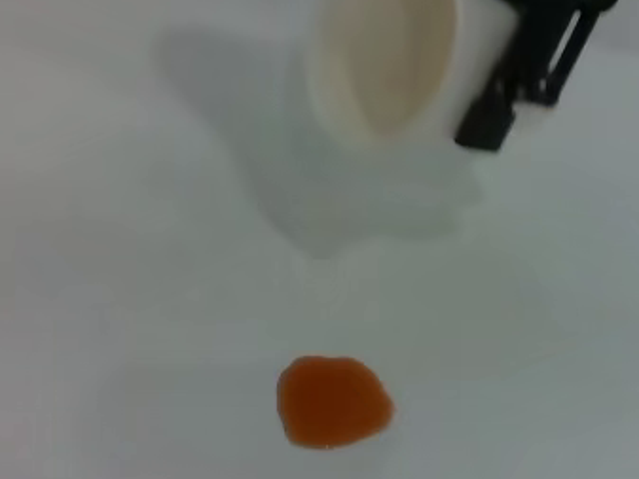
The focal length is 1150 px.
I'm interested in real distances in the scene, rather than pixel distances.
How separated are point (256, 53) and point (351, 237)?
0.127m

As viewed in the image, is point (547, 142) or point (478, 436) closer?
point (478, 436)

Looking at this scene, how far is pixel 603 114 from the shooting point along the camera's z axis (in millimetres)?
540

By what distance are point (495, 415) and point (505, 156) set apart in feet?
0.487

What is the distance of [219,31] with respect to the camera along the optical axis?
55.0 cm

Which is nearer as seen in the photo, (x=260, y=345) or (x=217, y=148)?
(x=260, y=345)

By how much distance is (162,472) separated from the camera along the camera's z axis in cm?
36.5

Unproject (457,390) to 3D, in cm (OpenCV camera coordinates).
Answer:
(4.9, 5.4, 40.4)

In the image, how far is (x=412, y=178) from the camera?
19.15 inches

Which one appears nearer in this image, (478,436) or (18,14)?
(478,436)

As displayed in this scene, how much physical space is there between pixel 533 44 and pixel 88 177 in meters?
0.185

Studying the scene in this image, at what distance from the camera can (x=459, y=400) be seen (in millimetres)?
401

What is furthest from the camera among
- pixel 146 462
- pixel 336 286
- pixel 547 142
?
pixel 547 142

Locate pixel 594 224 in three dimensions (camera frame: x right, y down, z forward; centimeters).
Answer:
(11.5, -0.6, 48.1)

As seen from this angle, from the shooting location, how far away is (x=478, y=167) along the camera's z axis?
1.636ft

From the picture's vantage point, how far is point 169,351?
15.83 inches

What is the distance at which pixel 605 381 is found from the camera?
0.416 metres

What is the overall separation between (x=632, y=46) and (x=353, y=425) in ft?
0.972

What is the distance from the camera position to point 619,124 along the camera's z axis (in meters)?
0.537

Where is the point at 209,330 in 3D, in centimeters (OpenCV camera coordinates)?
(-3.9, 3.2, 41.1)

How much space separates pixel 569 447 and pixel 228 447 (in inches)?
4.59

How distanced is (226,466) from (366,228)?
0.130 meters

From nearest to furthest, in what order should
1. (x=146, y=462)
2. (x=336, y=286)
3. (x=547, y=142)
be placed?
(x=146, y=462), (x=336, y=286), (x=547, y=142)
